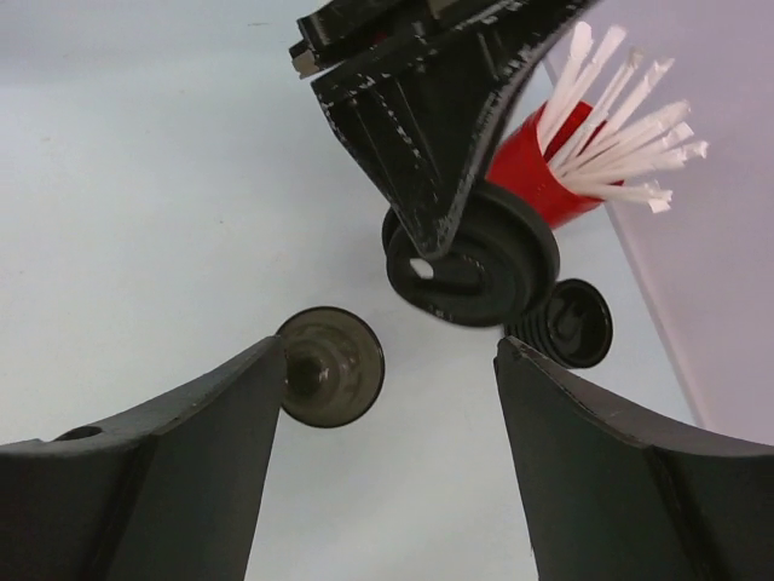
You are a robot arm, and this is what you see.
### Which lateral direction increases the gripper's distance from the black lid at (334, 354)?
right

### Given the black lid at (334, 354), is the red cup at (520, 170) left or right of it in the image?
right

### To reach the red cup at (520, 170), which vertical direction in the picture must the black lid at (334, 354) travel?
up

